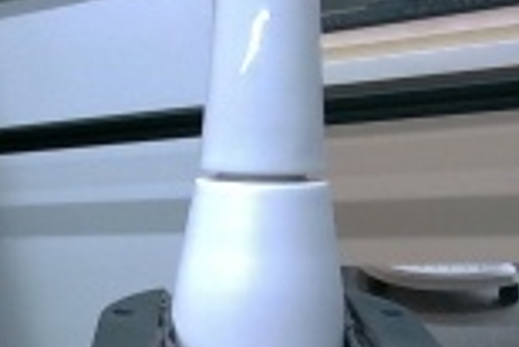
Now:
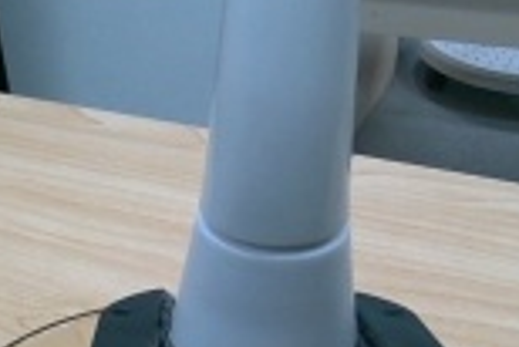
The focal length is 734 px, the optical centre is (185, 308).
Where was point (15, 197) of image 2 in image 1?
out of view
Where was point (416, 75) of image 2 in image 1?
[359, 283]
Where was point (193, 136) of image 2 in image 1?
out of view
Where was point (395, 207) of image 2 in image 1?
out of view
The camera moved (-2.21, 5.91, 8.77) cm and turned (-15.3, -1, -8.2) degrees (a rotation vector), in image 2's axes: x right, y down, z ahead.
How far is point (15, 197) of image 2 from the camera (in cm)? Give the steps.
Same point in image 1: out of view, so can't triangulate
Depth ≈ 38.1 cm
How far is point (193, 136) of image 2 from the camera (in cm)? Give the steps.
Same point in image 1: out of view, so can't triangulate
Depth ≈ 41.9 cm
